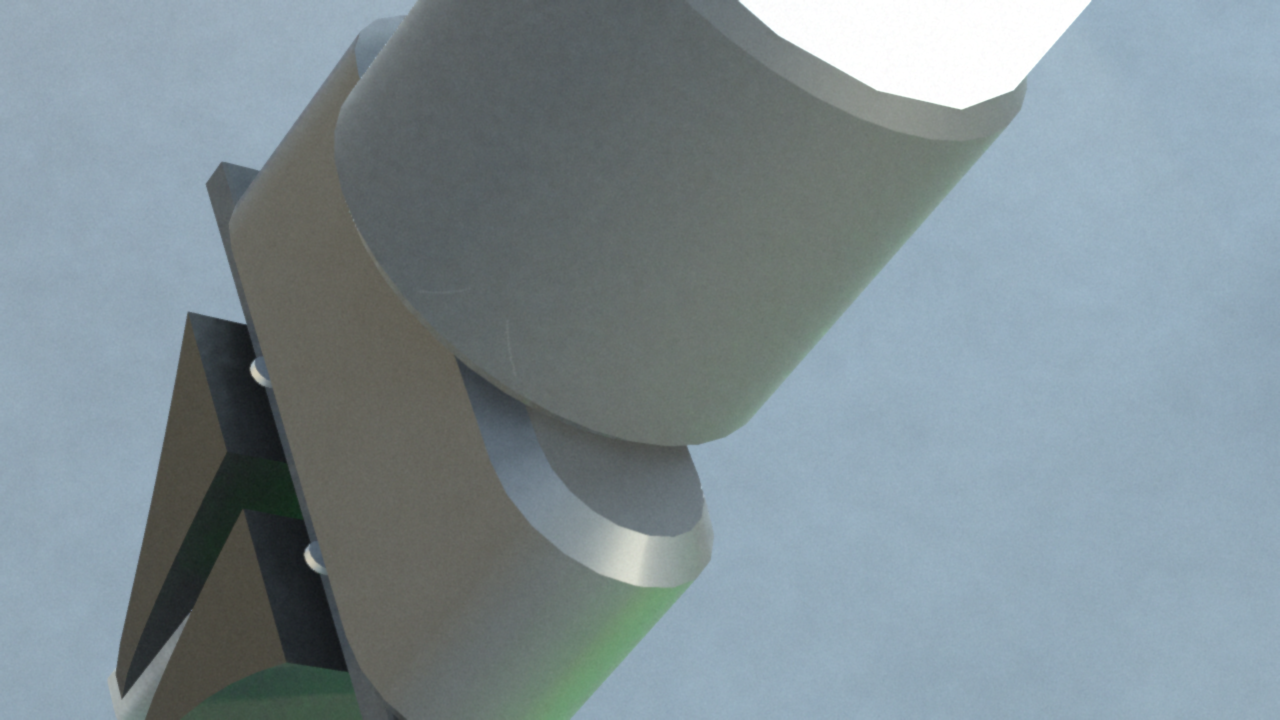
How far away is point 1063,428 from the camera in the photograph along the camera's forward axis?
2.214m

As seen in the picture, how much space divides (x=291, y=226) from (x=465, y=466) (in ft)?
0.203

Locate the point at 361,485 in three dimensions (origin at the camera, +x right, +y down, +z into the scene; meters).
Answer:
(-0.037, 0.017, 0.464)

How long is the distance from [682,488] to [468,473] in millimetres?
28

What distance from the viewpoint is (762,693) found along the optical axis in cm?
205.9

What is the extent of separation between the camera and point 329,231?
1.584 ft

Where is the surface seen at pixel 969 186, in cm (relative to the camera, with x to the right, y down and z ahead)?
(22.2, -11.7, 237.4)

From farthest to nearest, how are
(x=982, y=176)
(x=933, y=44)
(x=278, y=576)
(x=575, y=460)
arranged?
(x=982, y=176)
(x=278, y=576)
(x=575, y=460)
(x=933, y=44)

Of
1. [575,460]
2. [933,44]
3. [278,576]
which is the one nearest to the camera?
[933,44]

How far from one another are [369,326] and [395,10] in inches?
80.57

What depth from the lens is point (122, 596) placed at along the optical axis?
2105mm

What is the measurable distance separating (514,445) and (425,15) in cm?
5.5

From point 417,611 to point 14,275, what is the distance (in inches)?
74.44

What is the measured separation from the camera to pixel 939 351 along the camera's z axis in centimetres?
226.2

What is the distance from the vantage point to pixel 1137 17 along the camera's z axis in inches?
98.53

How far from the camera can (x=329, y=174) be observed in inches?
19.11

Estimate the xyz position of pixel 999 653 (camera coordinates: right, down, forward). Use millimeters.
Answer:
(213, 174, 2083)

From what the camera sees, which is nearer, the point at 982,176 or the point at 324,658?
the point at 324,658

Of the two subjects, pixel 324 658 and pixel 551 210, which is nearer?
pixel 551 210

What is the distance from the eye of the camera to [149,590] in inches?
20.18

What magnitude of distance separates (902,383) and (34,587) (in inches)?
22.02

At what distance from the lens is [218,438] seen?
19.38 inches
